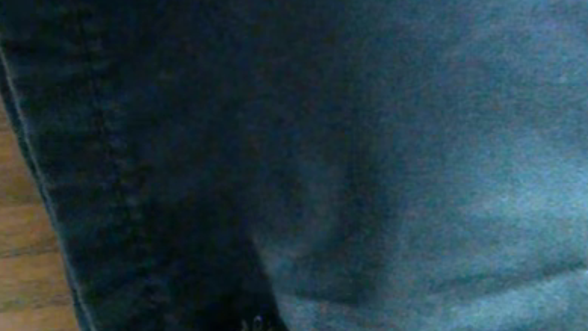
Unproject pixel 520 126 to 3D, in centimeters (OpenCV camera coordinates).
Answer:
(4.5, -0.8, 10.1)

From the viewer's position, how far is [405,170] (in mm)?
96

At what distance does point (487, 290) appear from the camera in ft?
0.350

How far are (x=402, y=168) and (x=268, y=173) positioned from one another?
1.04 inches

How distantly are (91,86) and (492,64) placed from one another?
2.90 inches

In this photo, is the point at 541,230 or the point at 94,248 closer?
the point at 94,248

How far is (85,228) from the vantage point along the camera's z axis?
8.2 centimetres

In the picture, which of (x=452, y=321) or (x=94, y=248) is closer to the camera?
(x=94, y=248)

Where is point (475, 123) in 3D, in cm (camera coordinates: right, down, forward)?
(3.5, -0.8, 9.9)

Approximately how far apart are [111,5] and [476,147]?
7.3 cm

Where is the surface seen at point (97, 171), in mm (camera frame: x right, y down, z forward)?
(-33, 1, 81)

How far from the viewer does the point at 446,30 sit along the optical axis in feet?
0.306

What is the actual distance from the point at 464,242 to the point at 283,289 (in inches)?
1.51

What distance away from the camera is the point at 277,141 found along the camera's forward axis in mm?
89

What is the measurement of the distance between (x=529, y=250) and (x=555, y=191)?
0.044ft

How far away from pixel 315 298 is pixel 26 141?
0.196 feet

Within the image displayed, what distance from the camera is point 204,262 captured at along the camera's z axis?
0.089m

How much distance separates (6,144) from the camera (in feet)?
0.254

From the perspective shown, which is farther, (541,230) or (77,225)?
(541,230)

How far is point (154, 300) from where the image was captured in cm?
8.7

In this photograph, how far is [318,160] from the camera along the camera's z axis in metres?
0.091
